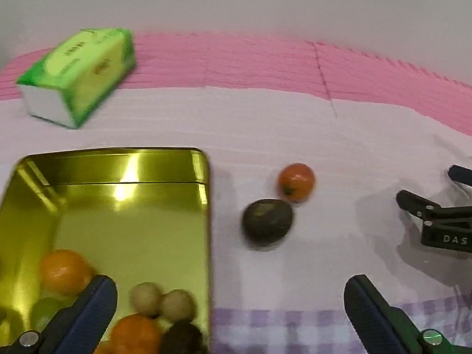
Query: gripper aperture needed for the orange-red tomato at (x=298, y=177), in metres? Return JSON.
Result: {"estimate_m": 0.031}
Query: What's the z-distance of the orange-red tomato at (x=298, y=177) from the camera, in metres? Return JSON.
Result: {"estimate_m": 0.228}
